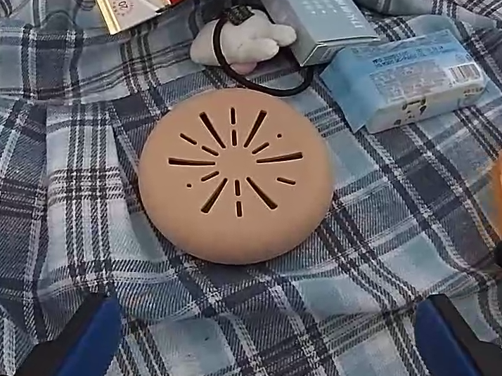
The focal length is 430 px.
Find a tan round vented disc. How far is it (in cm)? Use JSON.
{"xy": [235, 174], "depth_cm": 17.5}
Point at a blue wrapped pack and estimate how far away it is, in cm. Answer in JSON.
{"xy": [410, 72], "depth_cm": 19.7}
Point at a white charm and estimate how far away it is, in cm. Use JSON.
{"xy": [248, 44], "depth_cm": 19.9}
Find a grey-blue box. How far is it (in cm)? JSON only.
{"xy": [318, 9], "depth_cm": 20.6}
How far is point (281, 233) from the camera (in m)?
0.163
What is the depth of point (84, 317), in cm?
9.5
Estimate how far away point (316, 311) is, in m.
0.153
